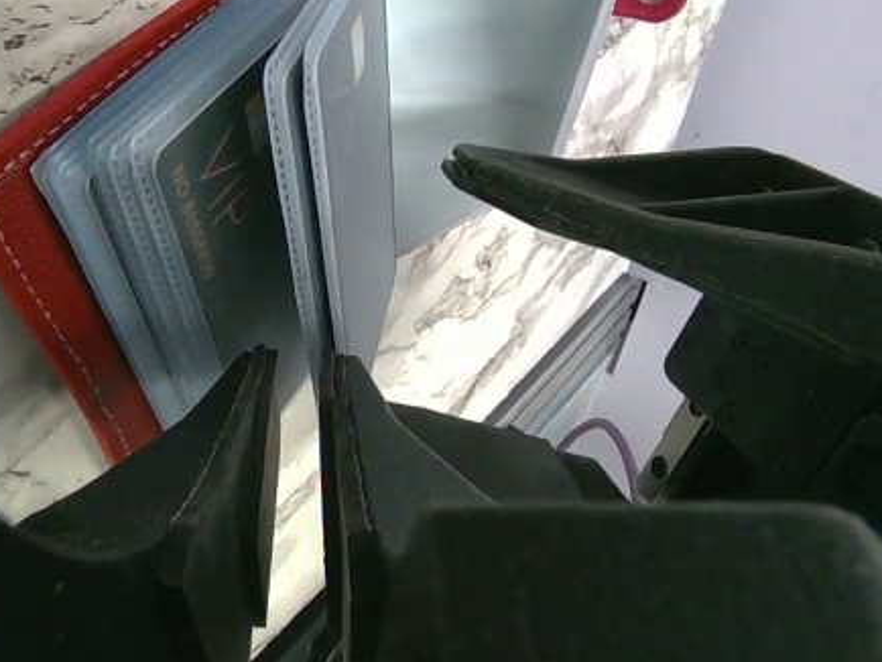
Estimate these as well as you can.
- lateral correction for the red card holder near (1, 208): Left.
